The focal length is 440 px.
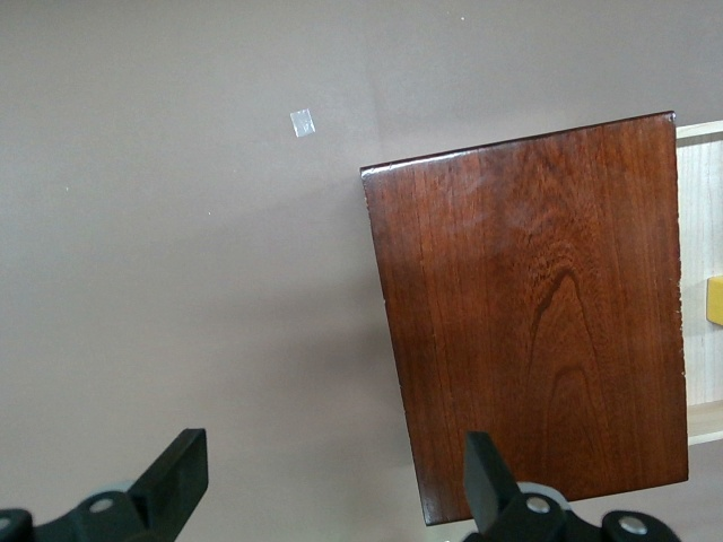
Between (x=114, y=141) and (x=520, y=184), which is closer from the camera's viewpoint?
(x=520, y=184)

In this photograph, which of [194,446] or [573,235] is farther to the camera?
[573,235]

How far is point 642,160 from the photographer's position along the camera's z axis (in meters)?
0.352

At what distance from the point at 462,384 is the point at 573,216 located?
171 millimetres

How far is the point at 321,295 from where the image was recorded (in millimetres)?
584

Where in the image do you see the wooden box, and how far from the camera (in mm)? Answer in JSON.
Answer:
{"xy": [530, 317], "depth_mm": 377}

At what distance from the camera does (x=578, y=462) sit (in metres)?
0.407

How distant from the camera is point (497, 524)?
10.1 cm

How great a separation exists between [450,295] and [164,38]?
1.492 feet

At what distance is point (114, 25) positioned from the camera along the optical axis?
0.512 m

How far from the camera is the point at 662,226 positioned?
0.363 meters

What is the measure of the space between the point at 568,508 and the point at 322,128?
0.499 meters

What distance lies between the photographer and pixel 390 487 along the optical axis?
0.645m

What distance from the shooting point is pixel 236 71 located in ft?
1.725

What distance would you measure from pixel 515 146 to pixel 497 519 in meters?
0.305

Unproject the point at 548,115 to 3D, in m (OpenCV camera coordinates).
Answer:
(0.229, -0.201, 0.544)

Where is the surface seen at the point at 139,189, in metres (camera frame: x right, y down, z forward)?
(-0.286, -0.110, 0.552)
